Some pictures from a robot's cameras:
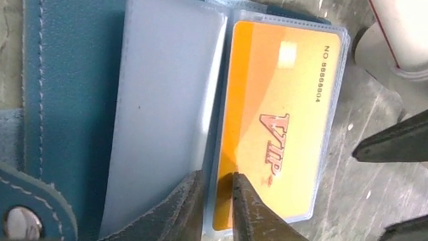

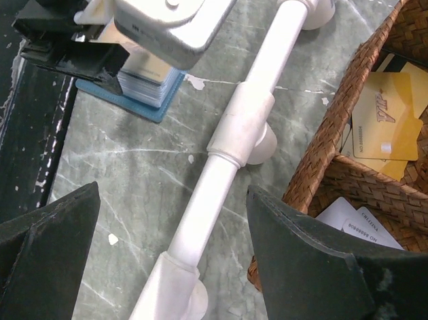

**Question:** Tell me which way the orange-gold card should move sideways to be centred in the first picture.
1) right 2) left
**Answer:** 2

